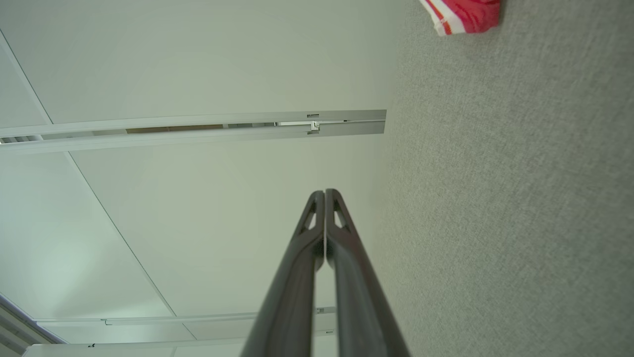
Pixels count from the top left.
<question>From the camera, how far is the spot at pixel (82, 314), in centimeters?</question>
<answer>Estimated at 112.2 cm.</answer>
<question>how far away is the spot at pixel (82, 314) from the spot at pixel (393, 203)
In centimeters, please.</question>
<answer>It comes to 159.6 cm.</answer>
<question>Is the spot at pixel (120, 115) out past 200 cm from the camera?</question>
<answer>no</answer>
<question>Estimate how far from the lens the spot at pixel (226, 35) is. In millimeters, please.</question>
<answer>596 mm, roughly.</answer>
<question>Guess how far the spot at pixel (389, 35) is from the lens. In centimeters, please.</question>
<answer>That's 61.6 cm.</answer>
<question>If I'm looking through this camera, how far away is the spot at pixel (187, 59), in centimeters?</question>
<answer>It's 61.6 cm away.</answer>
